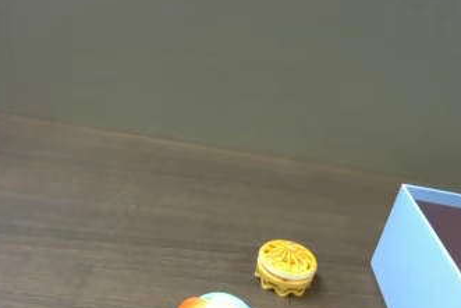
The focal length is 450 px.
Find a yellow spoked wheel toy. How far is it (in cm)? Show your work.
Pixel: (286, 261)
Edges: (258, 259), (312, 277)
Apparent size = √((312 − 258)² + (277 − 259)²) = 57 px
Real size ≈ 4.7 cm
Depth = focal length × real size ÷ apparent size = 450 × 4.7 ÷ 57 = 37.1 cm
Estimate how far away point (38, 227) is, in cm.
39.7
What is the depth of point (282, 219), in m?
0.490
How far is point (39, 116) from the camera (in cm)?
60.0
